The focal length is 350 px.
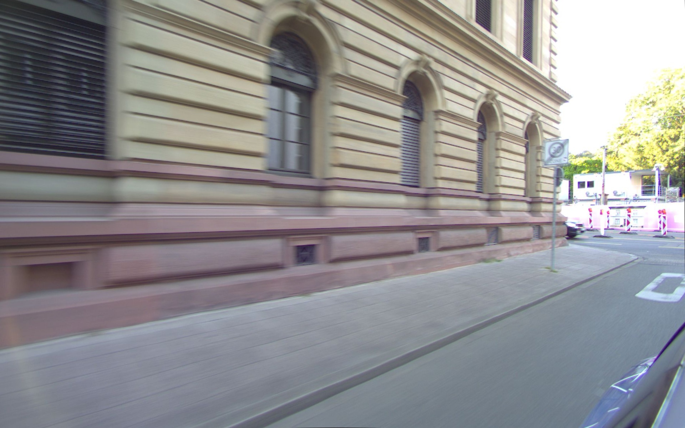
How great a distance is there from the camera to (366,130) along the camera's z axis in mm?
6851

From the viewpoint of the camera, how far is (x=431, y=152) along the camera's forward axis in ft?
28.5

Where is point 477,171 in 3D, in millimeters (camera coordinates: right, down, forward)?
(3822, -1000, 9668)

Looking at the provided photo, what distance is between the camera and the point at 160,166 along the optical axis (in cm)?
435

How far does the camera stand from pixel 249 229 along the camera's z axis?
5061 mm

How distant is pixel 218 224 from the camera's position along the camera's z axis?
15.5ft

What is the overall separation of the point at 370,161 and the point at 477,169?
529 cm

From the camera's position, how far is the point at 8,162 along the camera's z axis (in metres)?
3.74

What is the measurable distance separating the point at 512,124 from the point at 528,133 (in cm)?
250

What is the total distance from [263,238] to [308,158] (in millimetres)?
2051

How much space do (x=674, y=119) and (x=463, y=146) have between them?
193 ft

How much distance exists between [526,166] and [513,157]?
3.12 ft

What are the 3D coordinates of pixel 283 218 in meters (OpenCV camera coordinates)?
(-0.83, 0.13, 5.35)

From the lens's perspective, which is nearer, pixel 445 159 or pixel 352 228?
pixel 352 228

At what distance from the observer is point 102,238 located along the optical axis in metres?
3.96

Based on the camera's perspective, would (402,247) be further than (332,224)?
Yes

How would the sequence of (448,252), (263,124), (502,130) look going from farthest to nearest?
(502,130) > (448,252) > (263,124)

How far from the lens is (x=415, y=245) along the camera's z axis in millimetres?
7655

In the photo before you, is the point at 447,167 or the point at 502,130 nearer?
the point at 447,167

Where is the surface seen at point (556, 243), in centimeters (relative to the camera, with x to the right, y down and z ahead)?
(805, 121, 1304)

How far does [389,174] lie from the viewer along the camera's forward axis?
734cm

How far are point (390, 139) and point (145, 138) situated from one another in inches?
179

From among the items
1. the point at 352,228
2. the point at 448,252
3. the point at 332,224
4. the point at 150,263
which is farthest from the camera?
the point at 448,252
